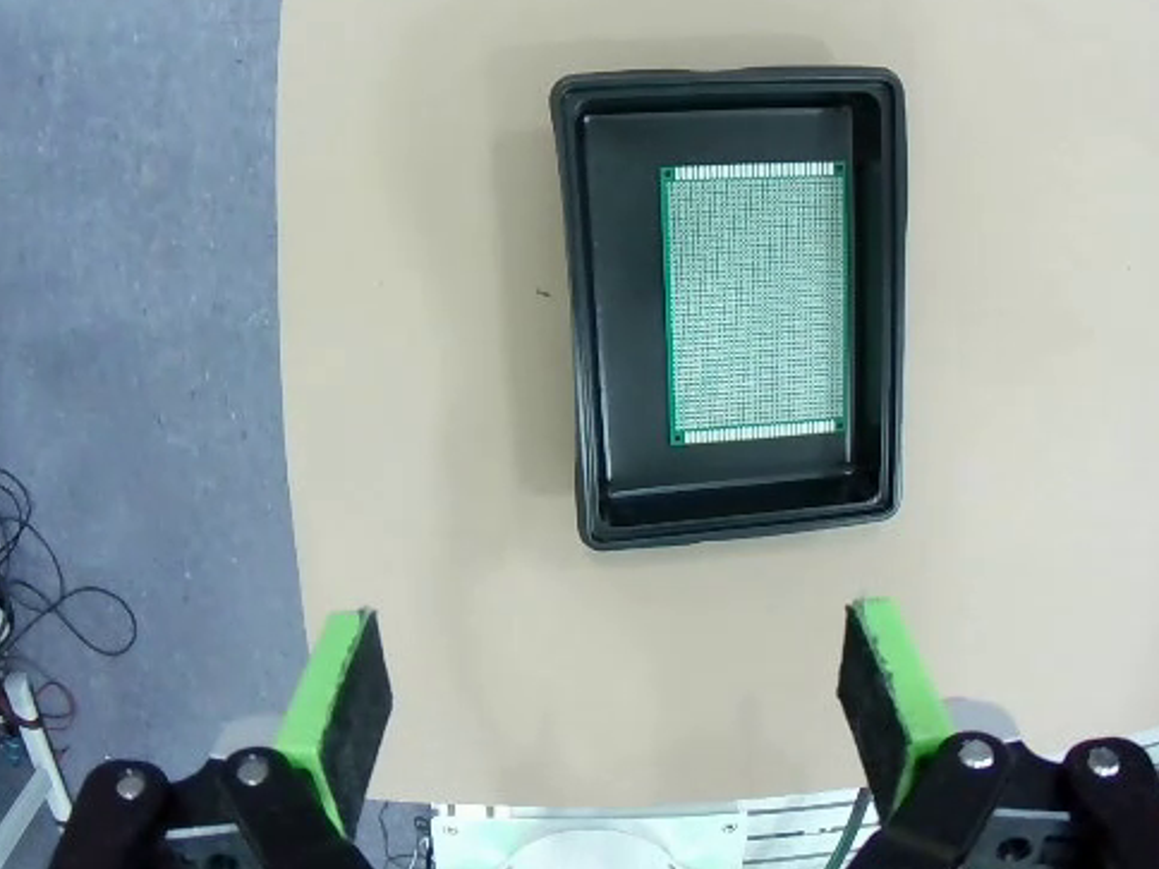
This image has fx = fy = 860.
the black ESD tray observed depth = 35.8 centimeters
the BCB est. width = 7.9 centimeters
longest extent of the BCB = 11.9 centimeters
